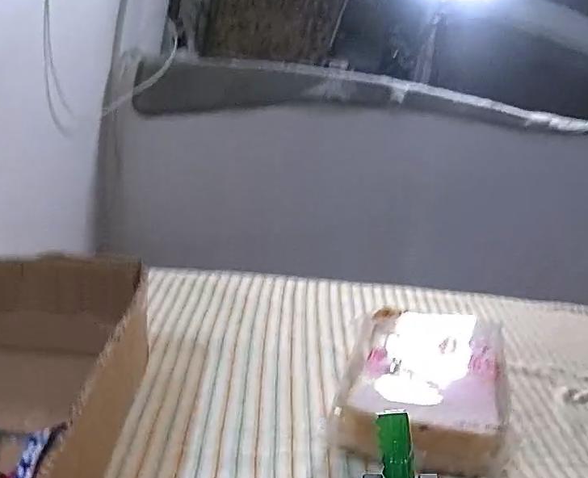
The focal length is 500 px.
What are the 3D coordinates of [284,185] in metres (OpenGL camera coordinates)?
(-0.017, 0.090, -0.830)

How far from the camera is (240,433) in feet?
0.789

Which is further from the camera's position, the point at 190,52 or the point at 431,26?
the point at 431,26

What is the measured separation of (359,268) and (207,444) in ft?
2.210

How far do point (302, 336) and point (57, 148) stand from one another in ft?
1.524

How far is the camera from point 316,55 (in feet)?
4.591

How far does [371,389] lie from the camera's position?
0.748 feet

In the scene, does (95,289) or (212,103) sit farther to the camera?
(212,103)

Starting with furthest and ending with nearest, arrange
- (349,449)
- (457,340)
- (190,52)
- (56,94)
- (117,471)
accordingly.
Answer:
(190,52) → (56,94) → (457,340) → (349,449) → (117,471)

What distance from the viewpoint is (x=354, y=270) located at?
883mm

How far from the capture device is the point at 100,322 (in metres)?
0.288

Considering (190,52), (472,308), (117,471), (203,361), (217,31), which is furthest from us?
(217,31)

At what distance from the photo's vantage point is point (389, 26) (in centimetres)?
140.9

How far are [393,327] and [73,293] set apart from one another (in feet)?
0.644

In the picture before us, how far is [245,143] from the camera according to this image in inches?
31.81

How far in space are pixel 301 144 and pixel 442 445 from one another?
65.2cm

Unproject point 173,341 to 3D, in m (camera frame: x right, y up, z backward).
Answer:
(-0.082, -0.064, -0.321)

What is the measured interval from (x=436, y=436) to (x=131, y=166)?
72.4cm

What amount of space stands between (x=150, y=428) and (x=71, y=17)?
21.79 inches

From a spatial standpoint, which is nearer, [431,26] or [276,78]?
[276,78]

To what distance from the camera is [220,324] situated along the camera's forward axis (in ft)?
1.133

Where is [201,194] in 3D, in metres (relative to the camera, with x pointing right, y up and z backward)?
(-0.156, 0.078, -0.830)

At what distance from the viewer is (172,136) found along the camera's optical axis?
799mm
